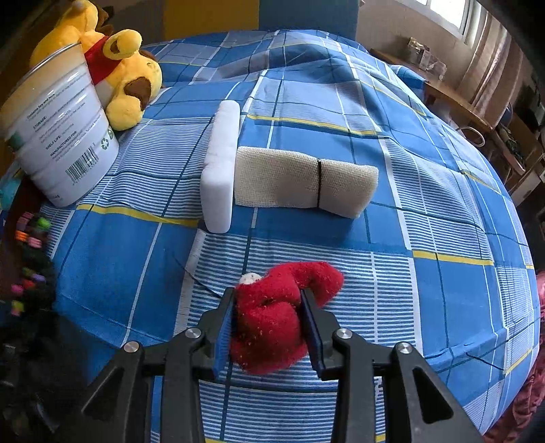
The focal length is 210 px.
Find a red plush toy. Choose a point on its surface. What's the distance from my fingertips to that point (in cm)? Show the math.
Where the fingertips would meet: at (269, 295), depth ≈ 12.9 cm
Red plush toy: at (275, 317), depth ≈ 9.6 cm
Ahead = object depth - fingertip depth = 9.6 - 12.9 = -3.3 cm
Right of the fingertips ≈ 0.3 cm
Down from the fingertips ≈ 0.2 cm
Distance = √(ahead² + right² + down²) = √((-3.3)² + 0.3² + 0.2²) = 3.3 cm
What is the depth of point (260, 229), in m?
0.156
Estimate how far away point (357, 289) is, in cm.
13.6
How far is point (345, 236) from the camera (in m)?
0.157
